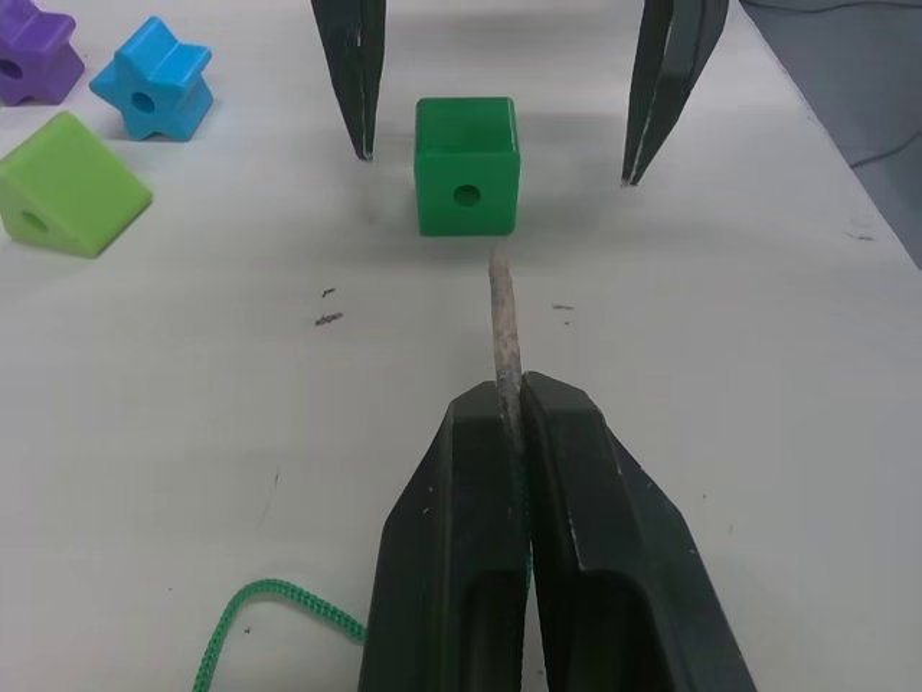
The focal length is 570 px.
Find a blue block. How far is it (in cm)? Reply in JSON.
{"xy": [151, 94], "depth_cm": 19.0}
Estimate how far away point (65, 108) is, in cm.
22.0
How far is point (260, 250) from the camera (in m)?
0.17
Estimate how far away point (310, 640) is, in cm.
10.4
